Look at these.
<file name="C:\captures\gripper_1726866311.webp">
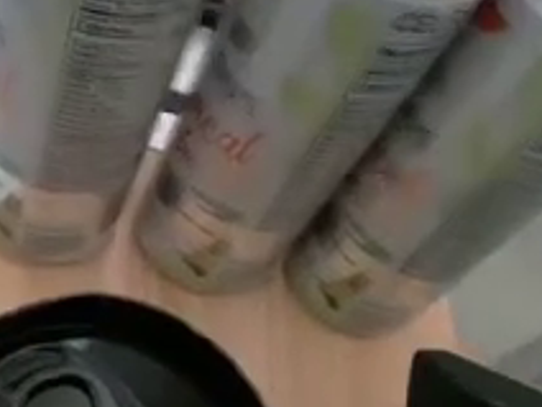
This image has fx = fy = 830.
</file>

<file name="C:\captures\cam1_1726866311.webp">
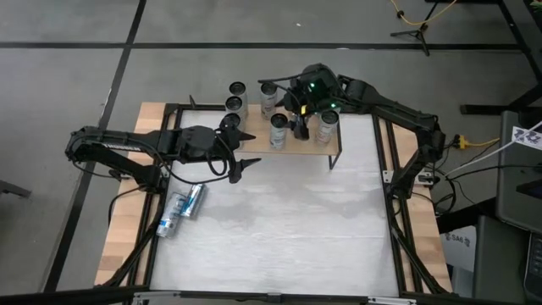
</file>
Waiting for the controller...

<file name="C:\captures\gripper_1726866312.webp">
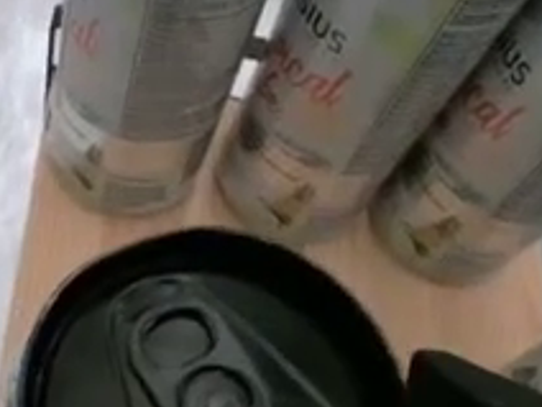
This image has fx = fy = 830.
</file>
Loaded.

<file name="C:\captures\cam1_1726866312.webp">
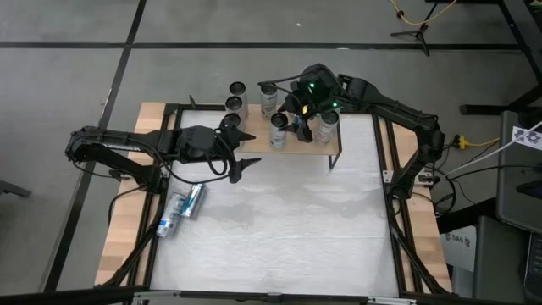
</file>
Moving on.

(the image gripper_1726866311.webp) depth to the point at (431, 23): 20.8 cm
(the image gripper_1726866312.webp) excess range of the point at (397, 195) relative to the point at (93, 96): 6.2 cm
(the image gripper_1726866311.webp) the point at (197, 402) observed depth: 12.4 cm
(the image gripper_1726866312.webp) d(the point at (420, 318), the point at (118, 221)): 11.6 cm
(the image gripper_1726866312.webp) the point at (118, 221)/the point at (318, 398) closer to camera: the point at (318, 398)
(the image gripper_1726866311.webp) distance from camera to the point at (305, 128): 23.6 cm
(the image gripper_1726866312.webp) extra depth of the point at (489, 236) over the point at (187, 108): 5.0 cm
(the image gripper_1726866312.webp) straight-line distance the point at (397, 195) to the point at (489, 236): 3.3 cm
